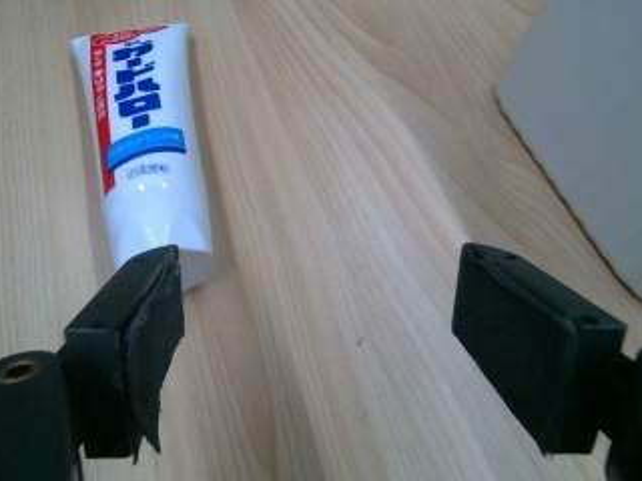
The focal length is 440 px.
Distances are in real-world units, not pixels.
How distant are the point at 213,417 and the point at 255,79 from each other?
0.171m

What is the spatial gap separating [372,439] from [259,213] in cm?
10.4

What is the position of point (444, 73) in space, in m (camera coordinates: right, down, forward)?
(0.069, -0.095, 0.254)

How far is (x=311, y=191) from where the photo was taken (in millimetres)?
206

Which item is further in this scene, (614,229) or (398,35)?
(398,35)

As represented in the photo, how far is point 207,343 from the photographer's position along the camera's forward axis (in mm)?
167

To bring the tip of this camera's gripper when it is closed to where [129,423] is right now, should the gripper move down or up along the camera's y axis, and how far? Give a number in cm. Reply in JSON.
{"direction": "down", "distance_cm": 2.0}

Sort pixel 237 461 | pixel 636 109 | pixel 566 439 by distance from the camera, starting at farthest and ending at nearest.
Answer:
1. pixel 636 109
2. pixel 237 461
3. pixel 566 439

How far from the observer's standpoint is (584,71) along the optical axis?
18.9 cm

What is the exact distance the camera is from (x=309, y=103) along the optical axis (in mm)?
230

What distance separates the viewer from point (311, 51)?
0.248m

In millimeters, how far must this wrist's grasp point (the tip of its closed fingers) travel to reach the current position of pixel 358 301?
75

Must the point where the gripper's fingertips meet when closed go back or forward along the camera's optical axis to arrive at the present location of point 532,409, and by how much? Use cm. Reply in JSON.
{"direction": "back", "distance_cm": 3.4}

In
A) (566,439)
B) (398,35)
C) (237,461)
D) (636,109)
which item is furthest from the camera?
(398,35)

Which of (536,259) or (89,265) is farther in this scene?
(536,259)

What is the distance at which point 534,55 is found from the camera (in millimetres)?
214

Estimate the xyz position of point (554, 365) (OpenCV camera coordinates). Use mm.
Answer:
(37, 20, 73)

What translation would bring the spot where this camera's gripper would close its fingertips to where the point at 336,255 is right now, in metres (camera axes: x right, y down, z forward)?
(0.008, -0.002, 0.080)

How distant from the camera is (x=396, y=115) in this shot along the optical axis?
234mm

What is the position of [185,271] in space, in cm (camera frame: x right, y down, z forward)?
(-5.3, 1.2, 16.6)

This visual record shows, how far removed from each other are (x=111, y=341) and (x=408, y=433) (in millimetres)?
132

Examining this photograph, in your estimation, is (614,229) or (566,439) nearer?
(566,439)

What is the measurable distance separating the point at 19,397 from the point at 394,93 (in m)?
0.227

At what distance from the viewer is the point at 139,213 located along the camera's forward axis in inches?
6.30

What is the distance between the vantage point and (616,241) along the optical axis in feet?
0.627

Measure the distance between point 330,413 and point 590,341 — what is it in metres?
0.112

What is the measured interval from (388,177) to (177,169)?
0.329ft
